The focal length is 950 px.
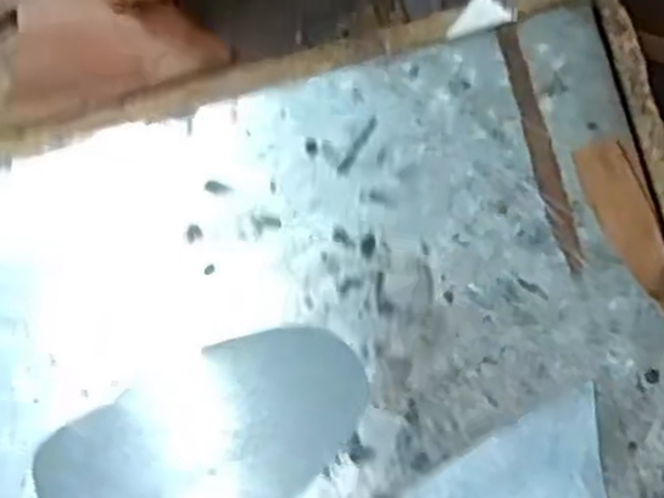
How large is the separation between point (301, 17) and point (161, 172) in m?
0.130

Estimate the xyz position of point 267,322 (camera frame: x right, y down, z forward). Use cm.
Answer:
(-3.1, 3.8, 49.4)

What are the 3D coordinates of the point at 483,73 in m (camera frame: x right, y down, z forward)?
(0.081, -0.092, 0.505)

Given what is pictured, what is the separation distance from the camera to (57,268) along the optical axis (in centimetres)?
52.1

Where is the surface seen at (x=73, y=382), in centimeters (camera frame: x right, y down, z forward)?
(-12.8, 6.9, 50.4)

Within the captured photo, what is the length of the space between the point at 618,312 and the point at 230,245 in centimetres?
20.3

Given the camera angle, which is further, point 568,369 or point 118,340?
point 118,340

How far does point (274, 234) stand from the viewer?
0.507 metres

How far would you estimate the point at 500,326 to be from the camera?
0.471 meters

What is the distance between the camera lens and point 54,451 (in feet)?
1.619

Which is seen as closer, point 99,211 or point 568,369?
point 568,369

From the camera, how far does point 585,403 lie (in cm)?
45.1

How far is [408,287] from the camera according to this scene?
1.594 feet

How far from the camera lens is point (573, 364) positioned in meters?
0.457

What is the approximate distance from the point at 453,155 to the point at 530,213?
0.169 ft

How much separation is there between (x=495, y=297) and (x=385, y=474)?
10.4 centimetres

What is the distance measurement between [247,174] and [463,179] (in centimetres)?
11.4

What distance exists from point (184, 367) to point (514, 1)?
0.260 metres

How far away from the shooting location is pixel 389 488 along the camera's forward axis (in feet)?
1.500

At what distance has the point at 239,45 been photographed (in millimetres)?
584
